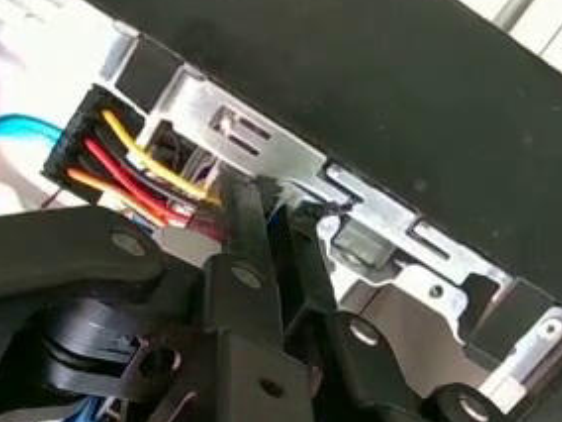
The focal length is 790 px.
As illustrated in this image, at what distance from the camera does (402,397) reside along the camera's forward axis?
0.115m

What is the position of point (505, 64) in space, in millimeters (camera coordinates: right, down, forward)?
(41, -26, 151)

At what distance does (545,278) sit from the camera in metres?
0.164

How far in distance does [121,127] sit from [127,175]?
0.011m

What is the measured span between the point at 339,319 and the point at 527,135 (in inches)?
2.18

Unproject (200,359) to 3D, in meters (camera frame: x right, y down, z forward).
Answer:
(-0.010, 0.018, 0.095)

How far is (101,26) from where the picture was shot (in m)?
0.152

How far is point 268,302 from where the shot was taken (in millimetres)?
117

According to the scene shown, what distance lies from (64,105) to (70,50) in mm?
179

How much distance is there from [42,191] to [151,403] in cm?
24.4

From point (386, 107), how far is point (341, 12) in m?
0.020

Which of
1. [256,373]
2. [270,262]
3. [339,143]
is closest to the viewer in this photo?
[256,373]

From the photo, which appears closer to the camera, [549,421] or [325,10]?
[325,10]

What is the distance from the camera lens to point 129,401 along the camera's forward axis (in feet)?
0.363

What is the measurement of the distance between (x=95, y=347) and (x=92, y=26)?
0.071m

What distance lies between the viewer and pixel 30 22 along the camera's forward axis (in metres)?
0.151

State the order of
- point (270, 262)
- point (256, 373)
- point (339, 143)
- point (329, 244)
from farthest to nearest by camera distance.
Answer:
point (329, 244) > point (339, 143) > point (270, 262) > point (256, 373)

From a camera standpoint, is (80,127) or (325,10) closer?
(325,10)

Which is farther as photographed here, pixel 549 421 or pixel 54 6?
pixel 549 421

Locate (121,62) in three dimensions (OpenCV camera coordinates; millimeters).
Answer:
(-31, -29, 154)

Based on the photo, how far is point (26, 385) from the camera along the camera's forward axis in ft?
0.344

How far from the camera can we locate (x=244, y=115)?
6.20 inches

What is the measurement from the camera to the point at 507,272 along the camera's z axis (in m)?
0.169
